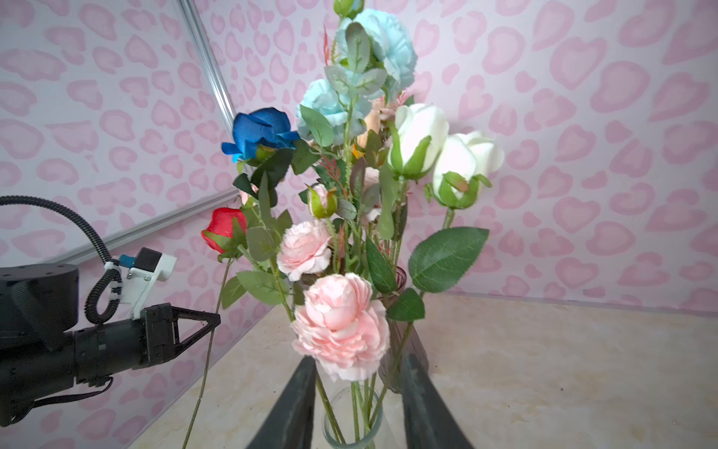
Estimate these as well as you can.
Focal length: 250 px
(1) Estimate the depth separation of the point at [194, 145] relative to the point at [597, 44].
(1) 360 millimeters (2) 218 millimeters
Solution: 1
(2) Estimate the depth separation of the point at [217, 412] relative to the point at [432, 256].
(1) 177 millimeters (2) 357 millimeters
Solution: 2
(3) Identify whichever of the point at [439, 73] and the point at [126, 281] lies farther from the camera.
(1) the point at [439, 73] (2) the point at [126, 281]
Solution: 1
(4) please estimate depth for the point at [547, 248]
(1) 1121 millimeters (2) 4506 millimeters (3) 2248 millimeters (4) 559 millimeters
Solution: 4
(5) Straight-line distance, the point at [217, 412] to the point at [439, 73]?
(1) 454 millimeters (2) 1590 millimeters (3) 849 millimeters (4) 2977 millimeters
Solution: 3
